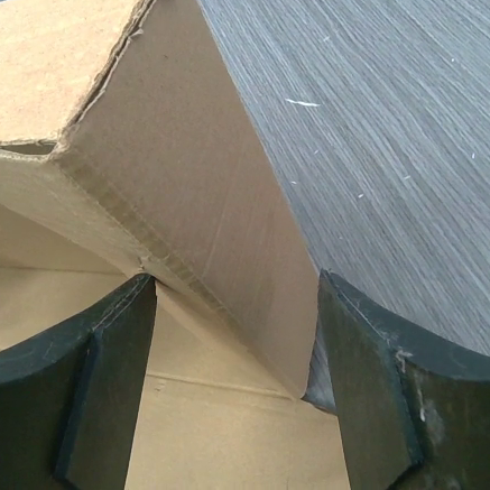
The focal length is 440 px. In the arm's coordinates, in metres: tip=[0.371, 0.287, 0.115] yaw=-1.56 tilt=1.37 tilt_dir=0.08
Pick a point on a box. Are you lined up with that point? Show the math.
Box: pixel (62, 162)
Spot straight below the gripper: (233, 278)
Gap right in the picture ≈ -0.004 m
Gap up in the picture ≈ -0.008 m, ignoring height (the point only appears above the landing spot because of the viewpoint)
Picture right, in the arm's axes = (cos(yaw), sin(yaw)) = (cos(-1.56), sin(-1.56)) = (0.011, -1.000)
Picture up, in the arm's axes = (-sin(yaw), cos(yaw)) = (1.000, 0.011)
Move = gap right · picture right + gap up · picture up = -0.004 · (0.011, -1.000) + (-0.008) · (1.000, 0.011) = (-0.008, 0.004) m
New position = tip + move = (0.371, 0.287) + (-0.008, 0.004) = (0.363, 0.291) m
Distance to move = √((-0.008)² + 0.004²) = 0.009 m
Lined up (within 0.02 m)? 0.009 < 0.02, so yes
